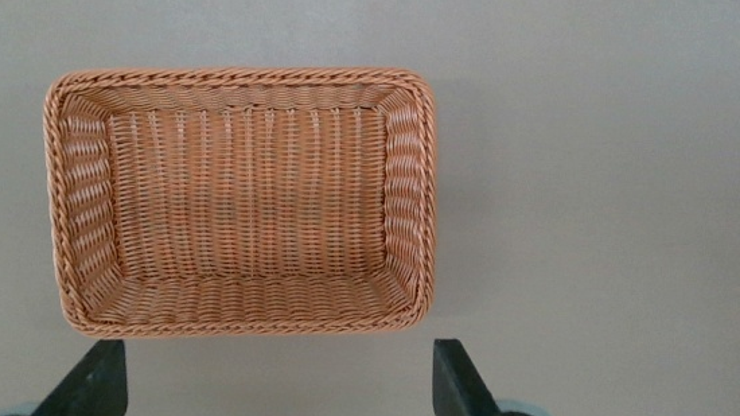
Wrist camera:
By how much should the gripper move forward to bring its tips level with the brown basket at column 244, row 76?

284 mm

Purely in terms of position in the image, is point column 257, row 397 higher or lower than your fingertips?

lower

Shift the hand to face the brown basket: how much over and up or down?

left 49 mm, up 103 mm

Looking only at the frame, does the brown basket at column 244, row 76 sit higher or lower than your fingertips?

higher

